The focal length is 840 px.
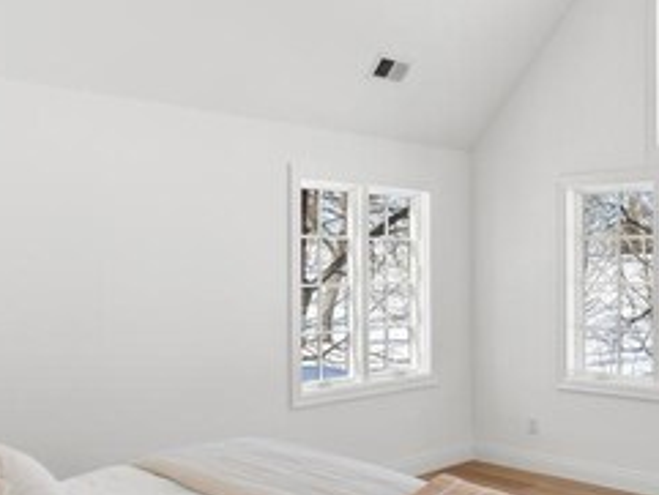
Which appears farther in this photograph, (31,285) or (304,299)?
(304,299)

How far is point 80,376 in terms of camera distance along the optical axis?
419 centimetres

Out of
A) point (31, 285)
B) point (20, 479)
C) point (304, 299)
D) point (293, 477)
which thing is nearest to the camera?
point (20, 479)

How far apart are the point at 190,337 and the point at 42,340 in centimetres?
72

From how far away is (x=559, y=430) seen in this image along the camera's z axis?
5.13 m

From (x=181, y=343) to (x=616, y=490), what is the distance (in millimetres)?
2608

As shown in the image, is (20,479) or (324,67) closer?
(20,479)

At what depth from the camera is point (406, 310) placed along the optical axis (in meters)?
5.51

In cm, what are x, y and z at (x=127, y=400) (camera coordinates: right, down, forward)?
(-94, 74, 432)

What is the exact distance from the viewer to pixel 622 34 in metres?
4.79

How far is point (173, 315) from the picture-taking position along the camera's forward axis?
4.47m

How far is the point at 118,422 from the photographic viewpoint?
430 centimetres

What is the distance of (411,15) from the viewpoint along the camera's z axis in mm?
4518

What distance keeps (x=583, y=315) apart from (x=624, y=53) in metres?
1.66

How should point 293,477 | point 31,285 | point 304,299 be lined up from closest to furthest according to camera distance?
point 293,477
point 31,285
point 304,299

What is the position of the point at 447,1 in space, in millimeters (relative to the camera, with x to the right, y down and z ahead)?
(660, -1355, 4537)

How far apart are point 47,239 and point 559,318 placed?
9.66 ft

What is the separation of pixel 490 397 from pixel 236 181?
2.29 m

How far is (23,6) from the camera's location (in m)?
3.68

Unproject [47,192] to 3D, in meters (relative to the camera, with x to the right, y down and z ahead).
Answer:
(-1.23, -0.25, 4.10)

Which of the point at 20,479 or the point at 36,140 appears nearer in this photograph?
the point at 20,479

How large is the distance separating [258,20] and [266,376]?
192 centimetres

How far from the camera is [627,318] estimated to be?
16.1 feet
